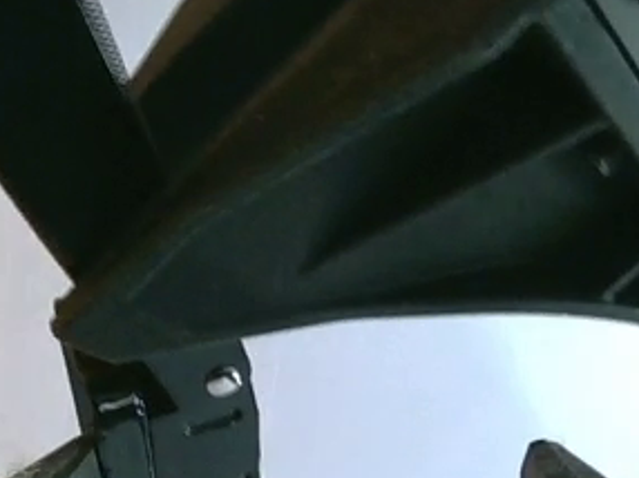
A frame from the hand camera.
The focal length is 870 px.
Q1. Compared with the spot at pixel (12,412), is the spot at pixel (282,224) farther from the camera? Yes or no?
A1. No

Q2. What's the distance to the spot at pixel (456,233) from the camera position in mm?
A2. Its depth is about 130 mm.

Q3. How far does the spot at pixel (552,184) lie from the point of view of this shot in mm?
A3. Depth: 130 mm.

